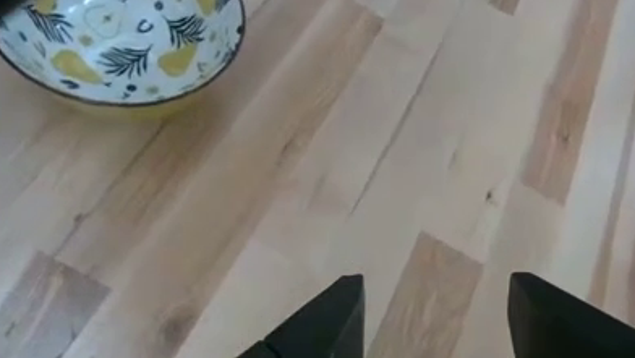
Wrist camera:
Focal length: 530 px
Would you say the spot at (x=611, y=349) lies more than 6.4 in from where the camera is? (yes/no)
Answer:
No.
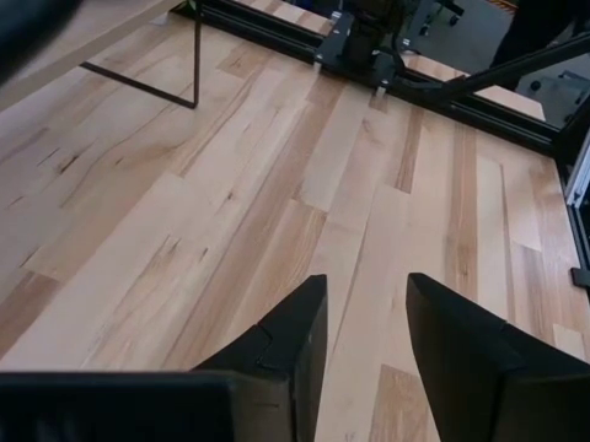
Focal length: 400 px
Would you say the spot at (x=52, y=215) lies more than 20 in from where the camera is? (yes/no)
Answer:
No.
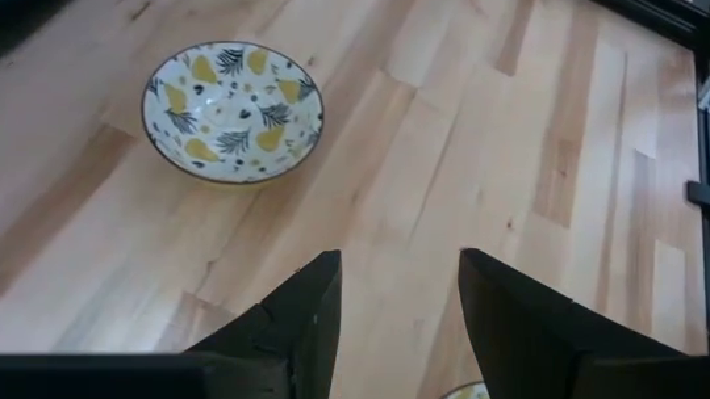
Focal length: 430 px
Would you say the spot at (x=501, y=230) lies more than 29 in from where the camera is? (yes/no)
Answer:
No.
